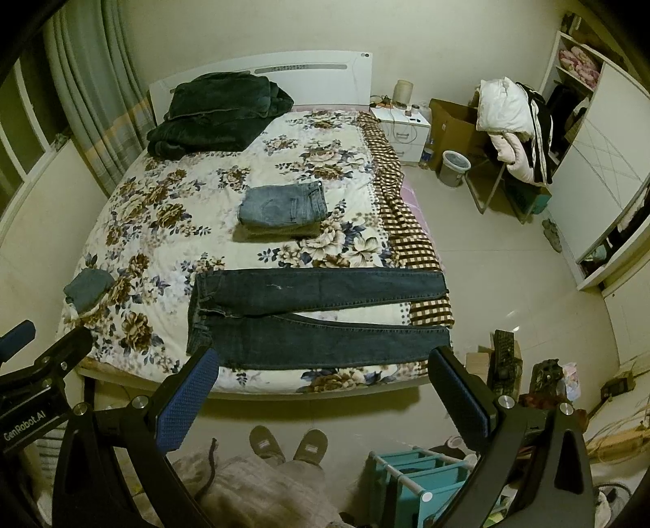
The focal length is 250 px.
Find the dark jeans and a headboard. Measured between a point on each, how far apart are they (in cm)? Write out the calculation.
Dark jeans: at (240, 314), depth ≈ 91.2 cm
Headboard: at (315, 77), depth ≈ 173.4 cm
Offset across the image ≈ 196.4 cm
Depth offset = 173.4 - 91.2 = 82.2 cm
Total distance = √(offset across the image² + depth offset²) = √(196.4² + 82.2²) = 212.9 cm
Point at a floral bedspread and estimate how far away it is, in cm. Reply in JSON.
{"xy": [165, 226], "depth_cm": 113.3}
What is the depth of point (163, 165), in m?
1.415
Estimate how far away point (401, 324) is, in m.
0.922
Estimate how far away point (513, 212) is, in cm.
213.5
